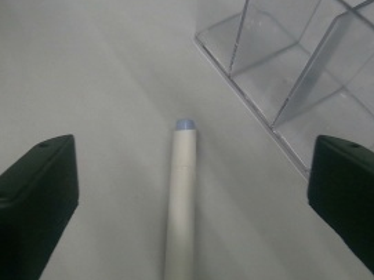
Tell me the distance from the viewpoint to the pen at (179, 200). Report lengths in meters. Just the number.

0.146

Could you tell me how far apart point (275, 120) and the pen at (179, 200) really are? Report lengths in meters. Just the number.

0.069

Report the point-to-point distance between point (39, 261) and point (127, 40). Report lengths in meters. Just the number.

0.166

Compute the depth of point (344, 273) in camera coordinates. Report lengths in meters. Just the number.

0.146

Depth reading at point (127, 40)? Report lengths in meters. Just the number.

0.201

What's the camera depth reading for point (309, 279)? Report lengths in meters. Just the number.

0.144

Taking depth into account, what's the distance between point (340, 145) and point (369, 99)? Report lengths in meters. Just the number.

0.031

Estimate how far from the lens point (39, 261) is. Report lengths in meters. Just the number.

0.065

